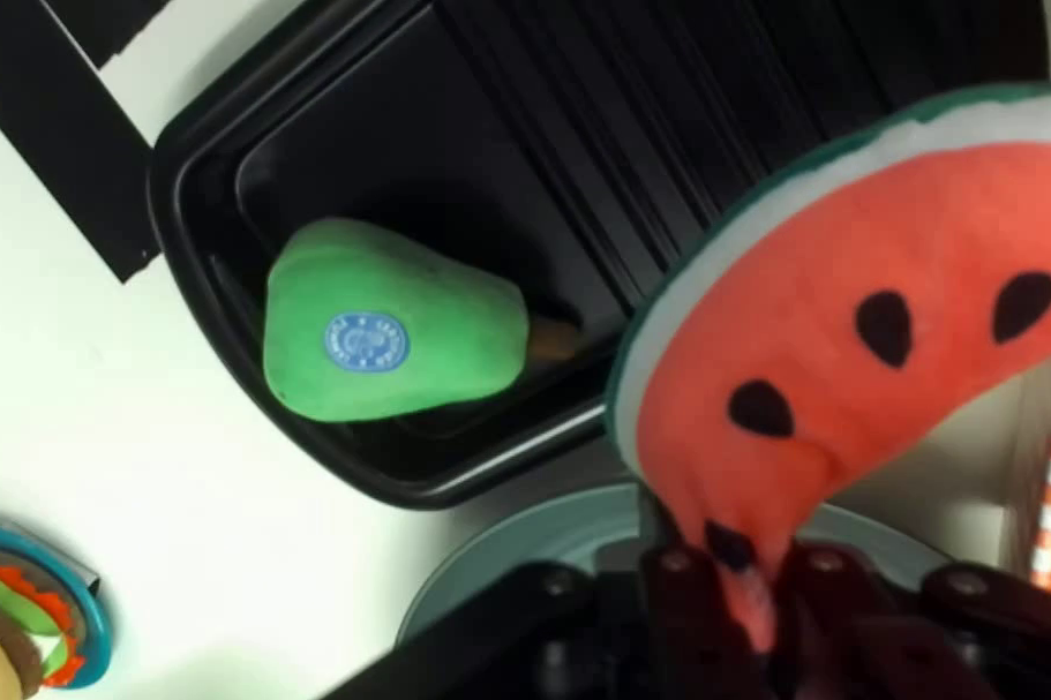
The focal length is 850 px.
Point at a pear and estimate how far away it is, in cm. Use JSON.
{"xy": [388, 322], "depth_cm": 23.1}
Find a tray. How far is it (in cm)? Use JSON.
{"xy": [479, 150], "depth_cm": 26.9}
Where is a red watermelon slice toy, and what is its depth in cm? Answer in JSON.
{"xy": [908, 300], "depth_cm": 11.7}
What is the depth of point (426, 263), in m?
0.241
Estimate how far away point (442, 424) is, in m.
0.318
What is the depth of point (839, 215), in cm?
11.7
